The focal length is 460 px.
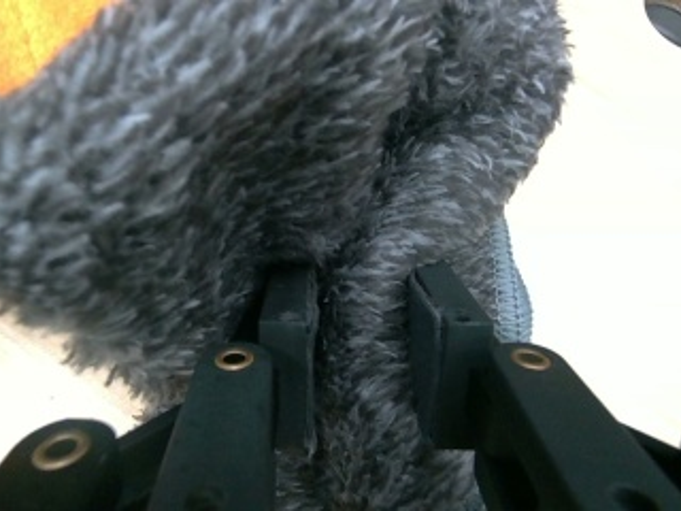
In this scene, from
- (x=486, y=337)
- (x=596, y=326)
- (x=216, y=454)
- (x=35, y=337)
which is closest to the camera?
(x=216, y=454)

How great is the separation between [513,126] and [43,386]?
0.163 meters

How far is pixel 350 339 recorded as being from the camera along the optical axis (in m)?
0.090

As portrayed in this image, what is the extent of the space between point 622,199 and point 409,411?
0.168m

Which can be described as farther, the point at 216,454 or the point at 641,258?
the point at 641,258

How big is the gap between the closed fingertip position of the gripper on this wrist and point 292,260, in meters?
0.024

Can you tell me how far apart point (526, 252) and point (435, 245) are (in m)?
0.113

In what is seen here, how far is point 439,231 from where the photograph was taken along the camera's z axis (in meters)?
0.093

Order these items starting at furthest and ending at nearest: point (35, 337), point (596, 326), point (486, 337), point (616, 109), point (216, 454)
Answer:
point (616, 109), point (596, 326), point (35, 337), point (486, 337), point (216, 454)

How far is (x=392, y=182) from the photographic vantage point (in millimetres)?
92

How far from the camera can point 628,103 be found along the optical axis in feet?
0.729

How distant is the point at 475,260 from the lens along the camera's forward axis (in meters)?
0.101

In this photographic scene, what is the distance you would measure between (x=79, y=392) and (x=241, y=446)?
129mm

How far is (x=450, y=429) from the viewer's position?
7.9 cm

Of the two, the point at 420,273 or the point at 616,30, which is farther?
the point at 616,30

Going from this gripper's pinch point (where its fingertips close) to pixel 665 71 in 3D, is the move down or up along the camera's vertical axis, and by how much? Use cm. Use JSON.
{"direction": "up", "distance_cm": 9.6}

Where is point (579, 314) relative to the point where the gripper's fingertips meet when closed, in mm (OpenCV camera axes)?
(91, 16, 73)

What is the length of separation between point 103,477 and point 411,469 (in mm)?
56

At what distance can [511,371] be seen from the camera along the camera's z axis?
6.7 centimetres

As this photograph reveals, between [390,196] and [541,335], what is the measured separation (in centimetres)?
11.9

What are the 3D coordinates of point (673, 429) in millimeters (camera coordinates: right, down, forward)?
(123, 64, 177)

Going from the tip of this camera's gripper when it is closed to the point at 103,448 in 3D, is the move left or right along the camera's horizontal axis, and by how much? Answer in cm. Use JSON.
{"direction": "left", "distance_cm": 3.1}

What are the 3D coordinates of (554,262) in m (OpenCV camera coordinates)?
(0.086, 0.003, 0.191)

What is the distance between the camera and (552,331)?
0.182 metres

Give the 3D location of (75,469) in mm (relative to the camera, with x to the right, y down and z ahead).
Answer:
(-30, 24, 50)

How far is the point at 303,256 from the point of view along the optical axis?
0.303ft

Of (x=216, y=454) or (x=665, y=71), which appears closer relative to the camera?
(x=216, y=454)
